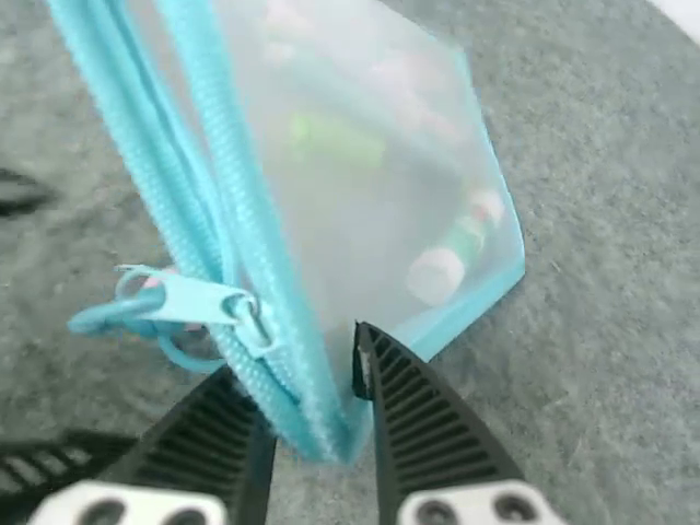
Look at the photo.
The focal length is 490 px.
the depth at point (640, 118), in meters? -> Approx. 0.311 m.
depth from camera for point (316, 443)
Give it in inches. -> Approx. 4.5 in.
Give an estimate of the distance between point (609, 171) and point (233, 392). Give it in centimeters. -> Approx. 27.0 cm.
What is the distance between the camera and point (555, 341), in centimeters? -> Approx. 25.6 cm.
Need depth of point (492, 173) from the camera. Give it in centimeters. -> Approx. 27.3 cm.
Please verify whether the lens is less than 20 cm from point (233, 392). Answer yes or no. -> Yes.
